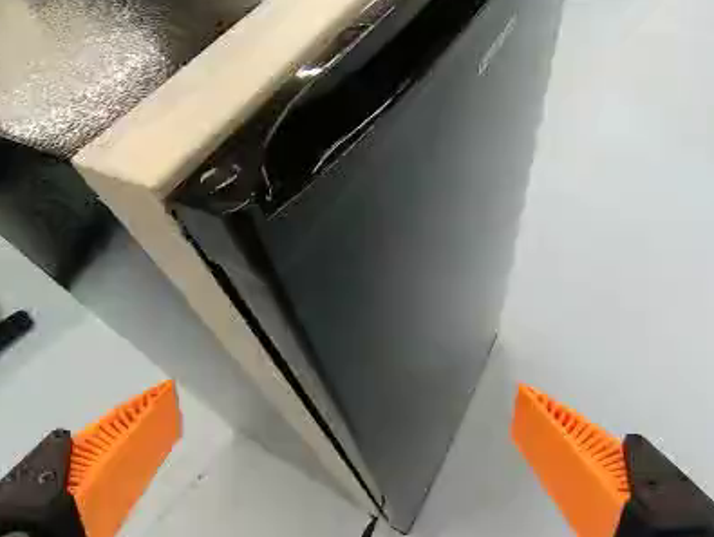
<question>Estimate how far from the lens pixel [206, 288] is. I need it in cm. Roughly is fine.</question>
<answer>20 centimeters</answer>
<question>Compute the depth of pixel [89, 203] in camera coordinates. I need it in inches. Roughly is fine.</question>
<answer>8 inches</answer>
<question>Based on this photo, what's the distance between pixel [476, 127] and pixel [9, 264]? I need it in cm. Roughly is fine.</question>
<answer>161 centimeters</answer>
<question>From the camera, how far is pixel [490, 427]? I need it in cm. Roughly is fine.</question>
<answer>83 centimeters</answer>
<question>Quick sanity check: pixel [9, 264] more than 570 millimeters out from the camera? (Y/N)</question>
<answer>Y</answer>
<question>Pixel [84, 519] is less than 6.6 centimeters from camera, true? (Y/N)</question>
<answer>N</answer>
